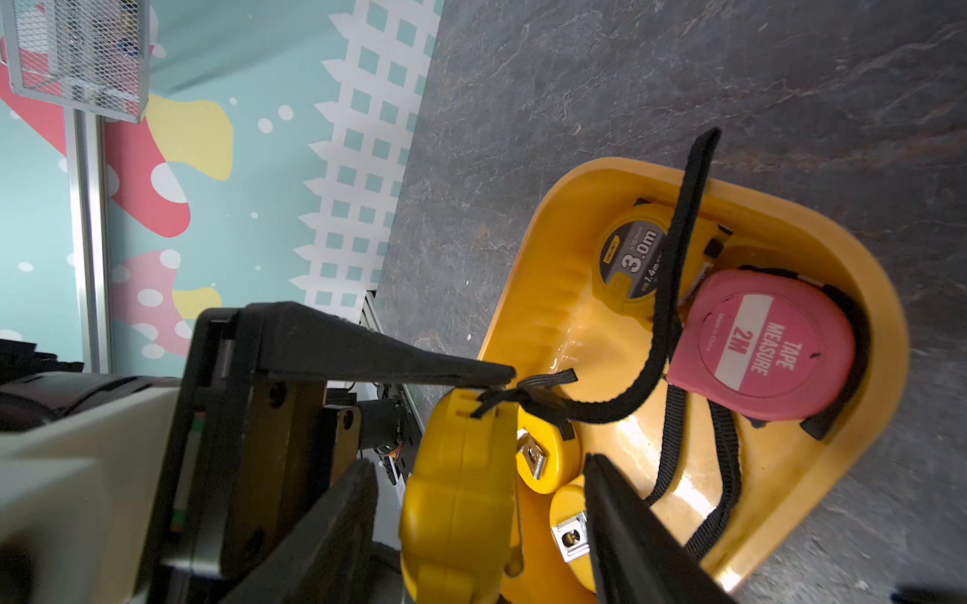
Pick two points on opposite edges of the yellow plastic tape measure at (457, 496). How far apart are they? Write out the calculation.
Physical size ≈ 2.7 cm
Edges: (405, 495), (515, 498)
Apparent size = √((515 − 405)² + (498 − 495)²) = 110 px
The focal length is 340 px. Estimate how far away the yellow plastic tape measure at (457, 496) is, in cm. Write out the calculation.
Distance from the camera = focal length × physical size / apparent size = 340 × 2.7 / 110 = 8.3 cm
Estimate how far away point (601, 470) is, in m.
0.080
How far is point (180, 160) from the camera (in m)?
0.508
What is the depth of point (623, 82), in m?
0.245
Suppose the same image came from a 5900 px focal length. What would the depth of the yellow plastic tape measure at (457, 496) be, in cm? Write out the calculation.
Distance from the camera = focal length × physical size / apparent size = 5900 × 2.7 / 110 = 144.8 cm
